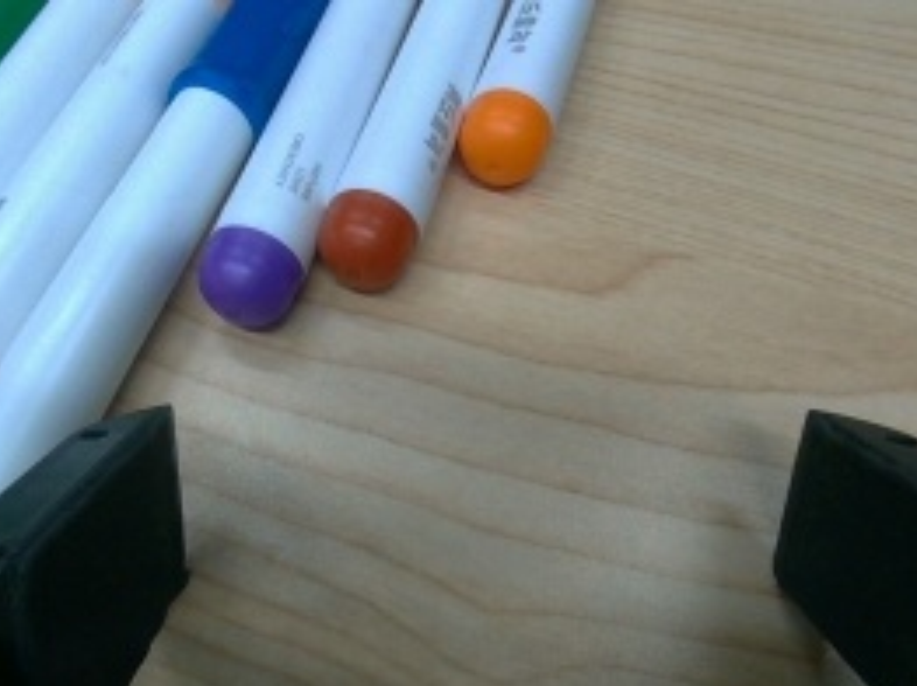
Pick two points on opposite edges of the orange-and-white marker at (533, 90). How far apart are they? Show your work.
True size ≈ 1.5 cm
Endpoints: (481, 73), (564, 101)
Size in pixels = √((564 - 481)² + (101 - 73)²) = 88 px
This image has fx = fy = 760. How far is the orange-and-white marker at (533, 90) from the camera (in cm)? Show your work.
Depth = focal length · true size / size in pixels = 760 · 1.5 / 88 = 13.0 cm
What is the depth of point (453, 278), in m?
0.124
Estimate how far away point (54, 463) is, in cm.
7.4
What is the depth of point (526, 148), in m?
0.123
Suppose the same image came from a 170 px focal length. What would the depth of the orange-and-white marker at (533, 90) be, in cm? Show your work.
Depth = focal length · true size / size in pixels = 170 · 1.5 / 88 = 2.9 cm
